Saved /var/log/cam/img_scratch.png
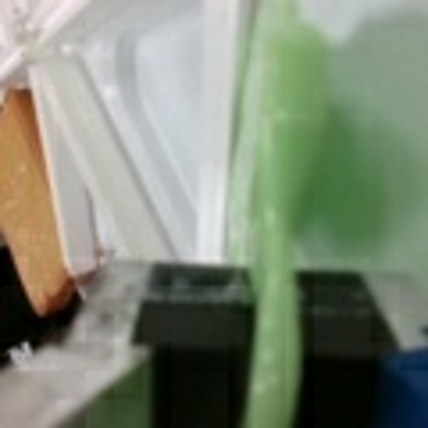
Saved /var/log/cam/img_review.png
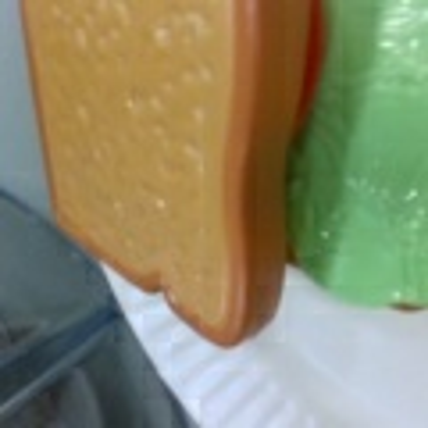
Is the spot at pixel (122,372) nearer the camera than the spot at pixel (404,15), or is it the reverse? The spot at pixel (404,15).
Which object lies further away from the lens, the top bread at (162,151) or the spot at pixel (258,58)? The top bread at (162,151).
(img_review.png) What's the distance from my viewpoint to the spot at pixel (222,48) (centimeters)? 9.0 cm.
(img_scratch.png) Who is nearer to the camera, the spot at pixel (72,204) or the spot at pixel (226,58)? The spot at pixel (226,58).
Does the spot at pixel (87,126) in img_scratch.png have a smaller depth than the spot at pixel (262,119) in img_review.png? No.
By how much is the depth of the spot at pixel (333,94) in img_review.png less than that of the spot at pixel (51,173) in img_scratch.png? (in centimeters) 7.1 cm.
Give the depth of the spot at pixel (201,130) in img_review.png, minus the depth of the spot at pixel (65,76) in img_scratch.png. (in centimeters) -4.5 cm.
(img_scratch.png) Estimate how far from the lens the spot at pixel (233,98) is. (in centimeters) 9.2 cm.
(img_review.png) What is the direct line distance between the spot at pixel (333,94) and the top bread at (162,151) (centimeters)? 3.6 cm.
